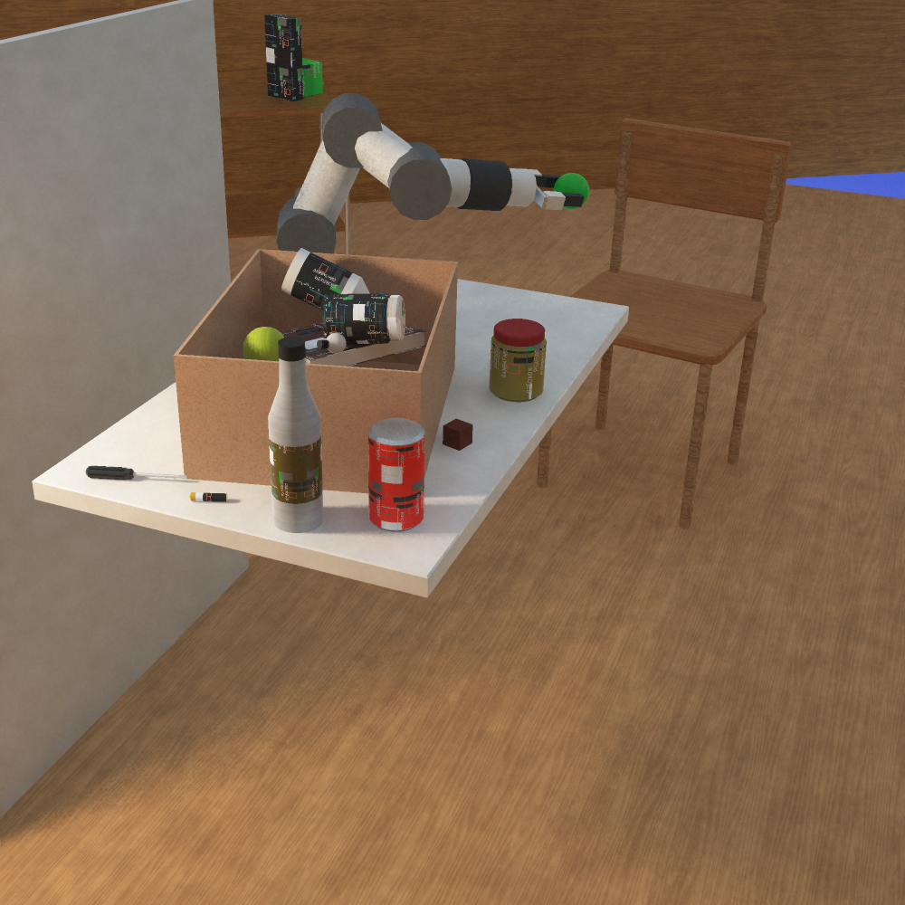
Check: the bottle at (319, 280) nearer than 4 m to camera?
[A] Yes
[B] No

A

How far apart are the battery at (208, 497) and the block at (457, 434) in real space, point to point?
[A] 0.2 m
[B] 0.3 m

B

Camera-wise, the point at (141, 774) or the block at (457, 434), which is closer?
[A] the point at (141, 774)
[B] the block at (457, 434)

B

Check whether the distance from the camera to the point at (247, 242) exceeds 2 m.
[A] No
[B] Yes

B

Is the can at (396, 474) less than 2 m out from the lens?
[A] Yes
[B] No

A

For this image, determine the depth of the point at (71, 332).
[A] 2.0 m
[B] 1.0 m
[C] 0.5 m
[D] 4.0 m

A

Depth to the point at (388, 735), please.
[A] 1.0 m
[B] 2.3 m

B

